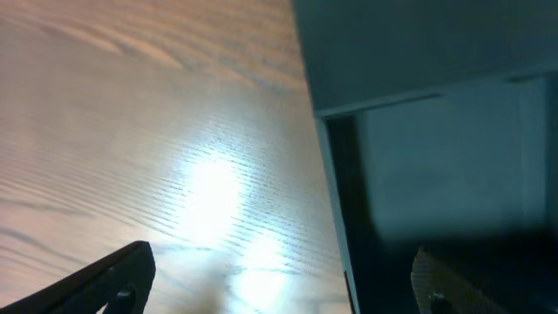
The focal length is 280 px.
Query: Please verify whether the lens is less than 0.19 m from the surface at (7, 201). (yes/no)
Result: no
Query: Please verify whether the lens is less than 0.1 m from the surface at (506, 167). (yes/no)
Result: no
Query: Please verify whether the lens is less than 0.13 m from the surface at (279, 284). (yes/no)
Result: no
Query: Please verify whether the lens is less than 0.2 m from the surface at (72, 39). (yes/no)
Result: no
